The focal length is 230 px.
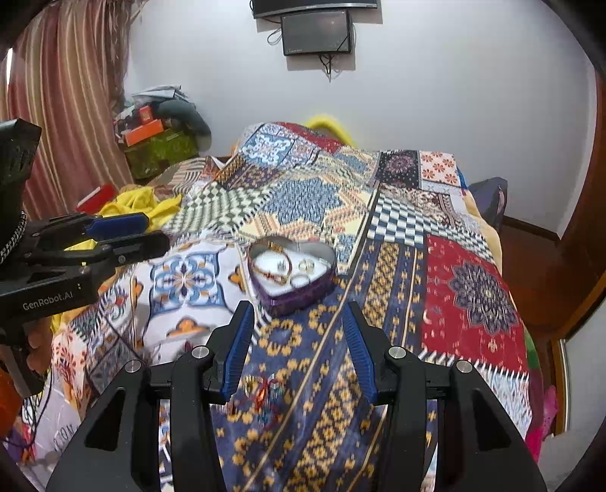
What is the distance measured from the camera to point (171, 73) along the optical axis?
4.096 feet

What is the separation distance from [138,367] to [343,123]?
1488mm

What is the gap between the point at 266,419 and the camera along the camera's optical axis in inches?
5.77

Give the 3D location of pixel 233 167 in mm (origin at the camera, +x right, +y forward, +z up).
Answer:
(-160, 565, 213)

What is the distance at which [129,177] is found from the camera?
57.94 inches

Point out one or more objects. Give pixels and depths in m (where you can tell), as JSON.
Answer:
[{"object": "striped curtain", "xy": [64, 113]}, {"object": "patchwork bedspread", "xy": [398, 265], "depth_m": 0.268}, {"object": "purple heart-shaped tin", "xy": [299, 298], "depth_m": 0.225}, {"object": "screen", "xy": [318, 32]}, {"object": "gold bangle", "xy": [271, 267]}]

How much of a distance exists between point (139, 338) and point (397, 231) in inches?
14.14

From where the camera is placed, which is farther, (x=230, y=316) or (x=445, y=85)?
(x=445, y=85)

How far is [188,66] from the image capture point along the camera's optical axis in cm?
119.2

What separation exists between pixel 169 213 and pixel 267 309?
0.494 metres

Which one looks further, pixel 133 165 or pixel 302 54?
pixel 133 165

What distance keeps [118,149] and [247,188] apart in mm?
1633

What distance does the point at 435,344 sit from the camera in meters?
0.179

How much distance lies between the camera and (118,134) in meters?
1.238

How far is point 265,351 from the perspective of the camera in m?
0.200

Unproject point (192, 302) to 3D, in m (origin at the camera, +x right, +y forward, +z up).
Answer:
(-0.105, 0.218, -0.053)

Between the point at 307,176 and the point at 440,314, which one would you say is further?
the point at 307,176

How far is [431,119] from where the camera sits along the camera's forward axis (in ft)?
3.384
